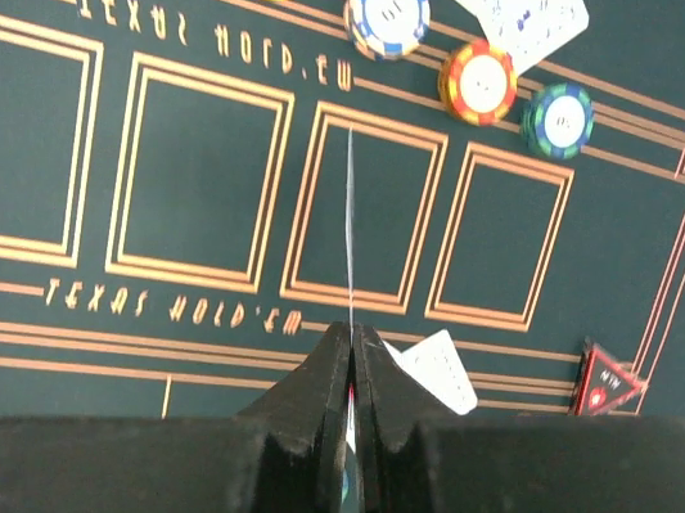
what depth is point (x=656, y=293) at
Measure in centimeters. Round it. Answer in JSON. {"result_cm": 36}
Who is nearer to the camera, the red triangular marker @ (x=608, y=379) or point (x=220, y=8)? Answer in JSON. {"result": "point (x=220, y=8)"}
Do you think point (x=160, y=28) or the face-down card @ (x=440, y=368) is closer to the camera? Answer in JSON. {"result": "point (x=160, y=28)"}
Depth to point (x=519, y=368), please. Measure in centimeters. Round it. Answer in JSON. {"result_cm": 34}
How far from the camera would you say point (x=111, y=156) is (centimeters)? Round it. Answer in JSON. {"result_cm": 25}
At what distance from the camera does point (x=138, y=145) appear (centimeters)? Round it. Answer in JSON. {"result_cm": 25}
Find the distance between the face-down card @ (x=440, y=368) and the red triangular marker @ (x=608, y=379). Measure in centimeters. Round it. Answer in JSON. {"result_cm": 13}
